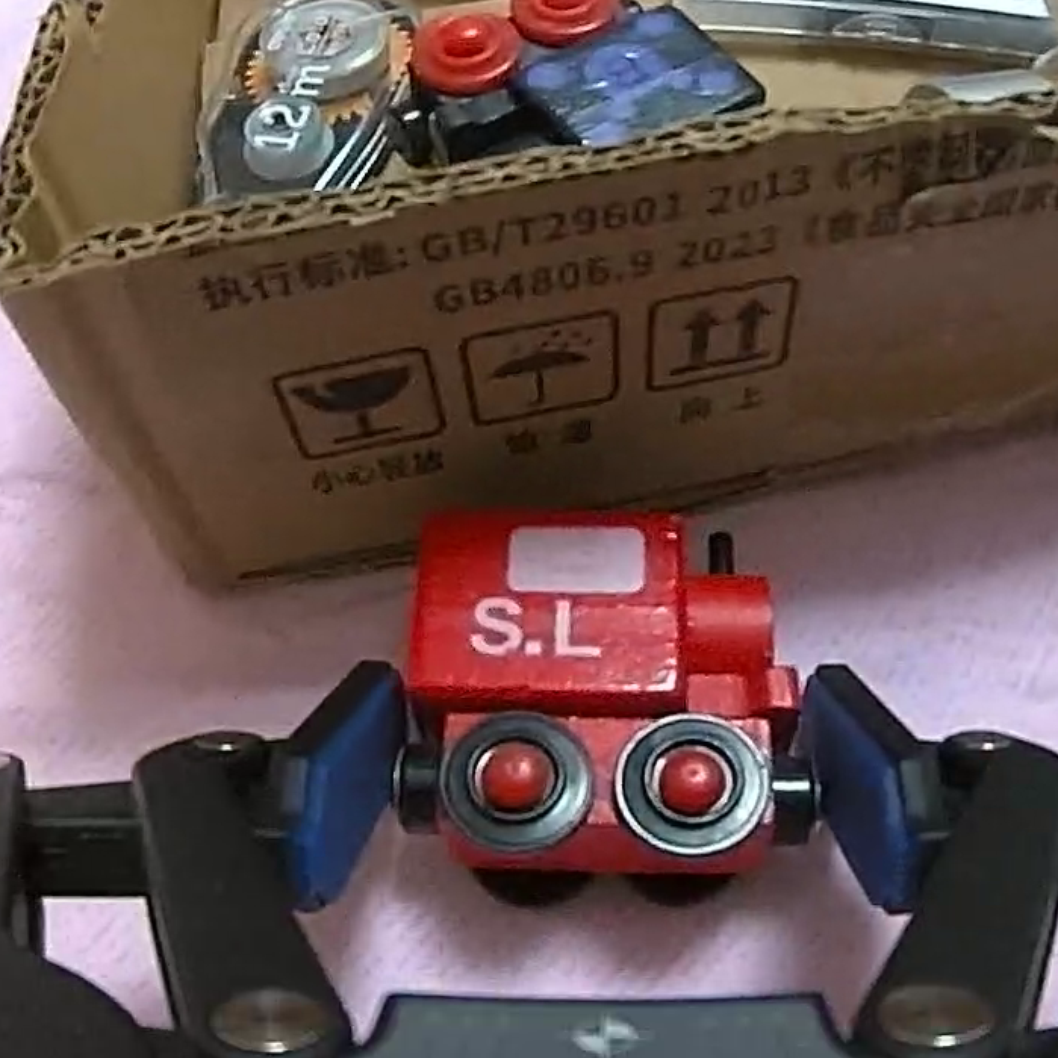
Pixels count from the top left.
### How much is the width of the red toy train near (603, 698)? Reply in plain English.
The breadth of the red toy train near (603, 698) is about 48 mm.

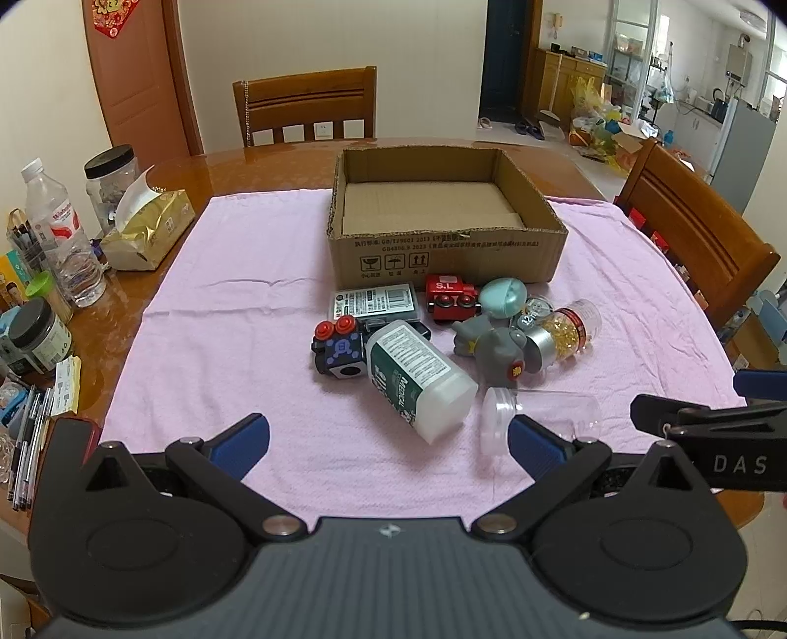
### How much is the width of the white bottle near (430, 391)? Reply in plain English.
The breadth of the white bottle near (430, 391) is about 54 mm.

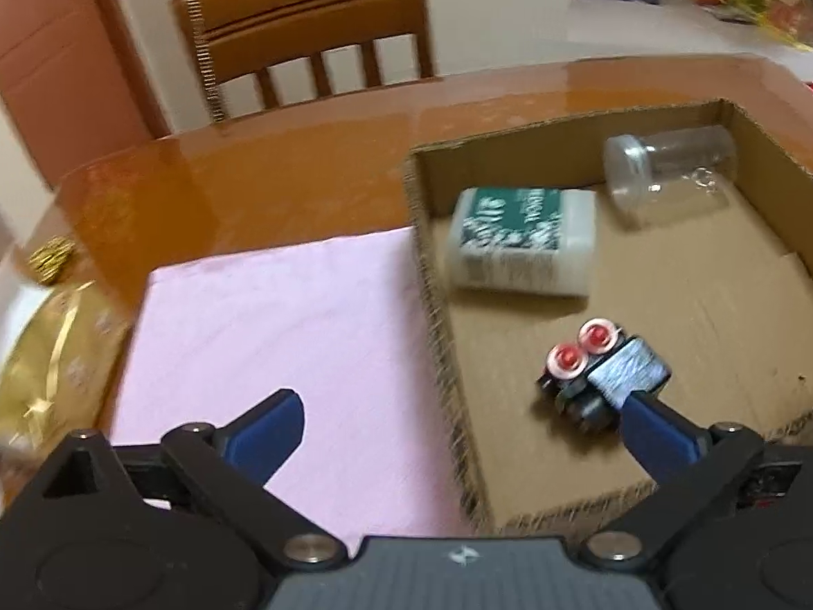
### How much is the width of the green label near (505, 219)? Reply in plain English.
The breadth of the green label near (505, 219) is about 55 mm.

